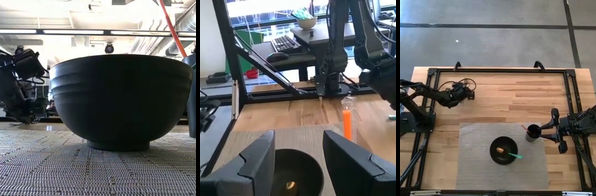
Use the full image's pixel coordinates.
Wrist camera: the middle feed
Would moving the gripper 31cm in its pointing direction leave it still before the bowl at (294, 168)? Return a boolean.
False

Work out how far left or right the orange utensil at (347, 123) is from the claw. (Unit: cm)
4.9cm right.

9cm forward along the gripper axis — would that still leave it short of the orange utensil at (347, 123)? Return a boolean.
False

